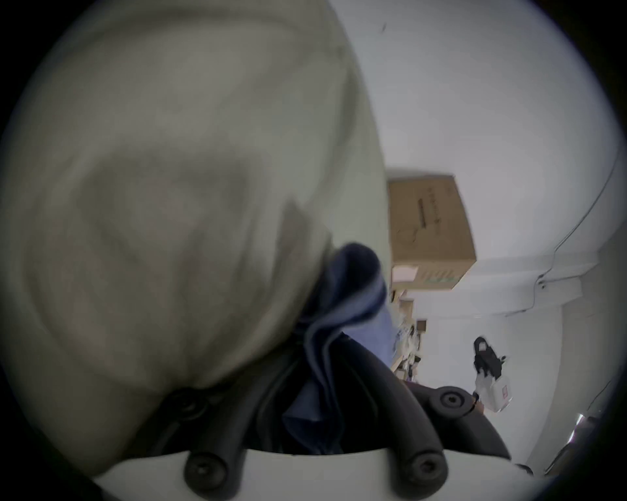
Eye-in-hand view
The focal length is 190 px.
> what depth is the surface at 413,200 at
[a] 180.9 cm
[b] 55.7 cm
[c] 100.4 cm
[d] 30.9 cm
c
> Give an estimate of the distance between the surface at 404,204 and the surface at 394,122.
[a] 25.5 cm
[b] 49.0 cm
b
> Give me the range from the camera to the surface at 404,204.
[a] 102.6 cm
[b] 56.3 cm
[c] 30.9 cm
[d] 17.0 cm
a
